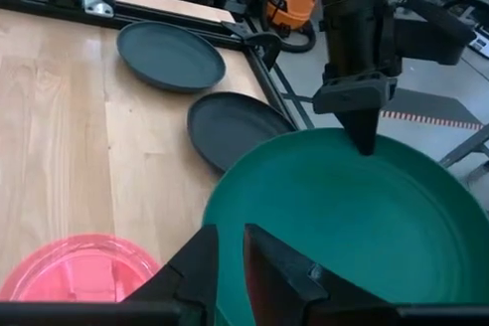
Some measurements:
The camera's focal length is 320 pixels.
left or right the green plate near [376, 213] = right
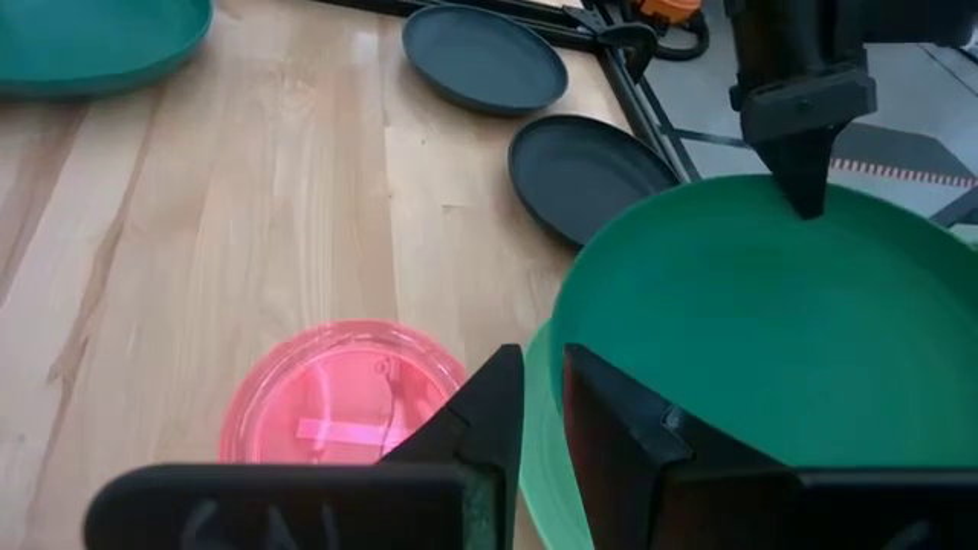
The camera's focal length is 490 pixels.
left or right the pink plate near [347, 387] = left
